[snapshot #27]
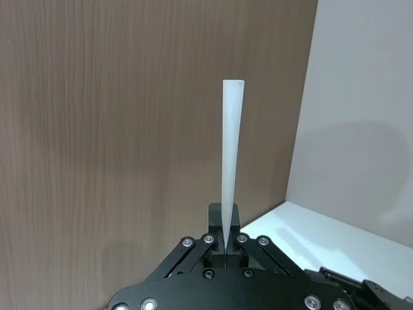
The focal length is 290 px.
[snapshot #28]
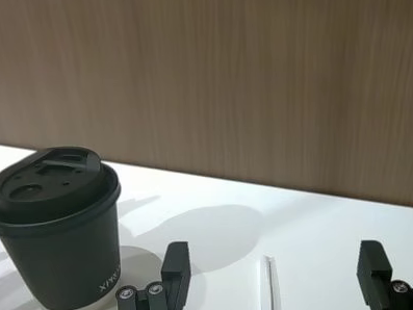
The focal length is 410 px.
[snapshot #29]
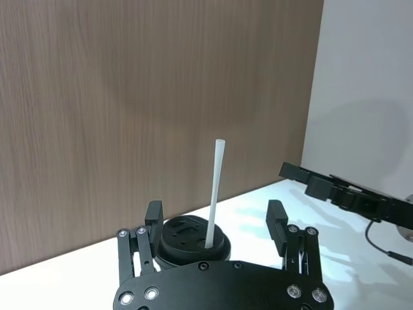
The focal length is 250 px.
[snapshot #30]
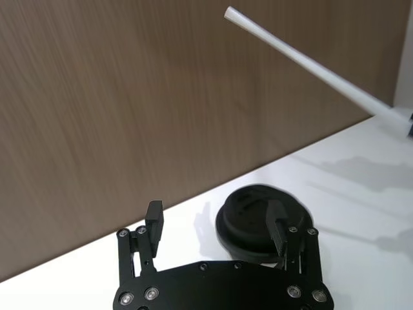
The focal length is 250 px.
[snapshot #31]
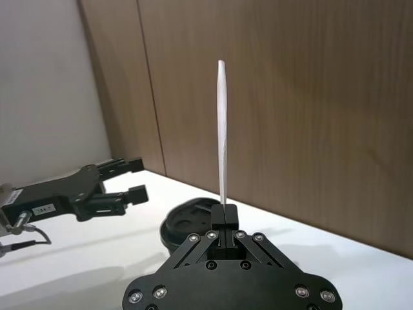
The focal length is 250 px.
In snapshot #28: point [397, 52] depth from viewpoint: 35.0 cm
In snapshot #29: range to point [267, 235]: 49.2 cm
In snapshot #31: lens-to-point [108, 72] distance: 70.4 cm
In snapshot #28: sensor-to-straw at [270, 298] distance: 31.7 cm
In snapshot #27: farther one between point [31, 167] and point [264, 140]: point [264, 140]
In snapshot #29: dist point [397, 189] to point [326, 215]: 19.4 cm
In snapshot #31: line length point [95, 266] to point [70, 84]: 60.7 cm
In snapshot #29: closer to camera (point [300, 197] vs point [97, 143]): point [97, 143]
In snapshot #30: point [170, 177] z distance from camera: 41.6 cm
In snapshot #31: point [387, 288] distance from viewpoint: 29.6 cm
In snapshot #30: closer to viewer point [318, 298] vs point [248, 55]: point [318, 298]
